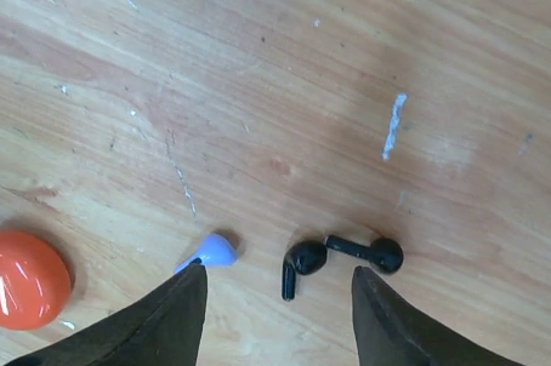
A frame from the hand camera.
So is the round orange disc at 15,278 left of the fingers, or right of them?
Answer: left
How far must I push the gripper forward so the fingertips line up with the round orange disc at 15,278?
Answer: 31 millimetres
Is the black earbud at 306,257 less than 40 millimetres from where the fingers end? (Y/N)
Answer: N
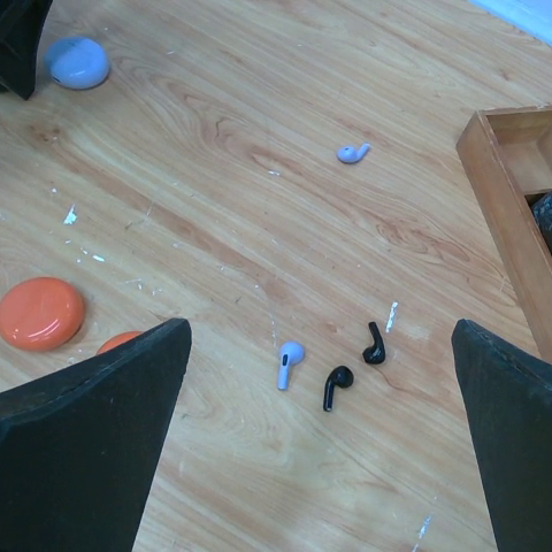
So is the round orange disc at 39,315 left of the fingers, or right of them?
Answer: left
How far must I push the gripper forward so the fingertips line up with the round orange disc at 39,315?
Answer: 80 millimetres
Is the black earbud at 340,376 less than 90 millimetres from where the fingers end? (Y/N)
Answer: N
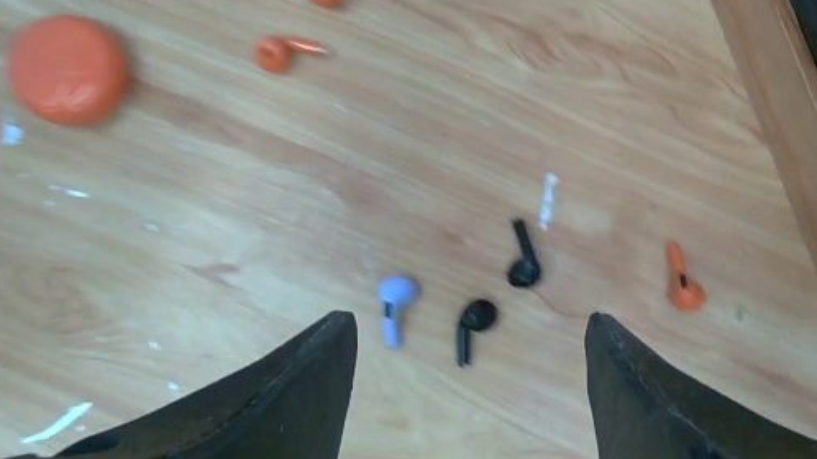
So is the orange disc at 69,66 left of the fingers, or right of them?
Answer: left
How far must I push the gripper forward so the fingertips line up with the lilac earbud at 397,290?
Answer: 91 millimetres
